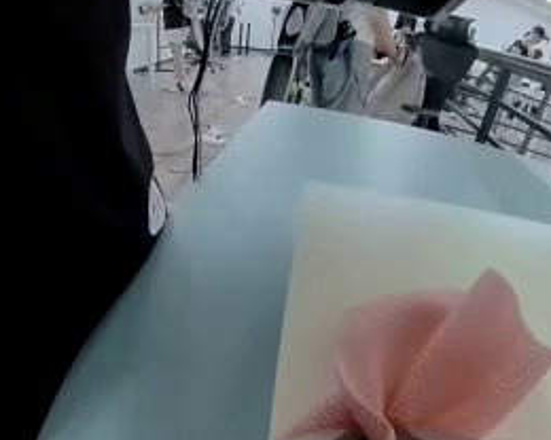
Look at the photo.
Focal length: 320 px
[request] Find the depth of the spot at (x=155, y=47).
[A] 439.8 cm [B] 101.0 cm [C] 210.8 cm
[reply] A
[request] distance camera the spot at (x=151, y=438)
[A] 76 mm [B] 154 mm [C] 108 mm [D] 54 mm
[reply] B
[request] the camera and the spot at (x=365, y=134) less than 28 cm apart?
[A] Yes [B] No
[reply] B
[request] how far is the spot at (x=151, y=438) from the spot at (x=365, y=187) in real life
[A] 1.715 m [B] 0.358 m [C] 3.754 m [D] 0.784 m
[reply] B
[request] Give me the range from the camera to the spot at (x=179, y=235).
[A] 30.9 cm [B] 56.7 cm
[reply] A
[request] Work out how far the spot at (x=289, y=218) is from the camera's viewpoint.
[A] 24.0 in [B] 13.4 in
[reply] B
